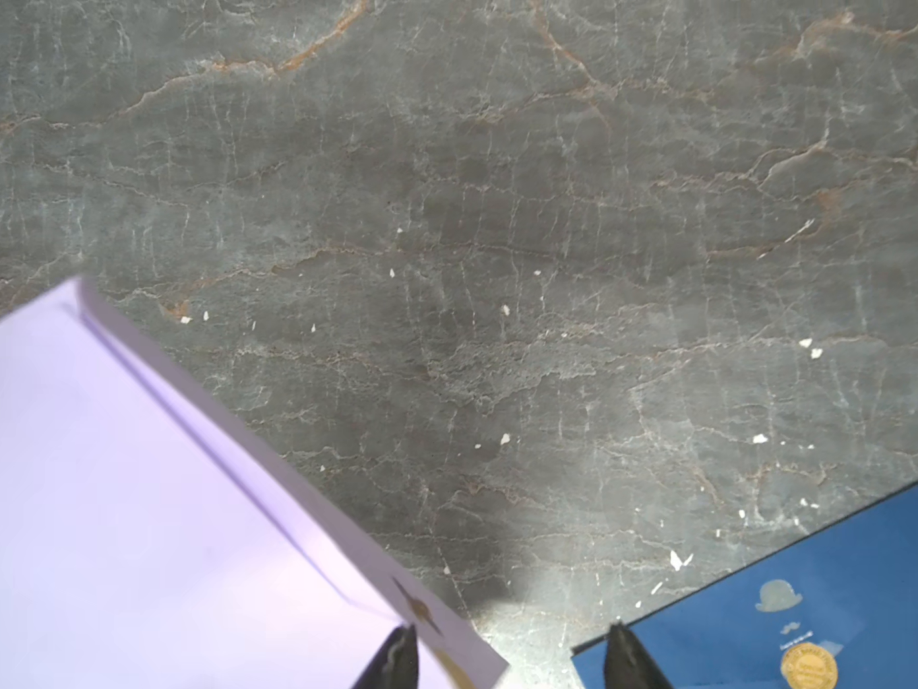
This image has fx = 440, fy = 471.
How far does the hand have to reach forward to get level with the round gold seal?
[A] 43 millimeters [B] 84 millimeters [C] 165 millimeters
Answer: [B]
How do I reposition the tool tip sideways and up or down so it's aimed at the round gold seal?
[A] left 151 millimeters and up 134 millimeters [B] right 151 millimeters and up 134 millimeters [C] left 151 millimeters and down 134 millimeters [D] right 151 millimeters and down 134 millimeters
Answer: [D]
